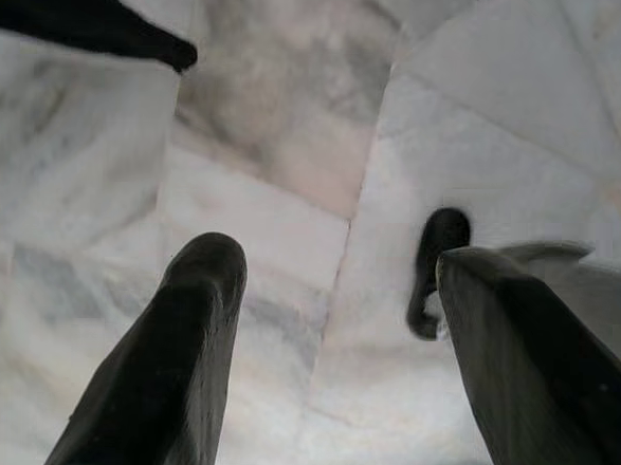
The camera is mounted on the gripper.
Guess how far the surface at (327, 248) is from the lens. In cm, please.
It's about 62.8 cm away.
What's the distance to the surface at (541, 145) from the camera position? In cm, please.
Close to 58.5 cm.
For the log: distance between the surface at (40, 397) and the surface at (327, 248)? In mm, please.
Approximately 571 mm.
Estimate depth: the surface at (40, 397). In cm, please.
About 74.3 cm from the camera.
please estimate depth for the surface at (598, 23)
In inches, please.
The surface at (598, 23) sits about 22.5 in away.
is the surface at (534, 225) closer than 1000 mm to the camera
Yes.
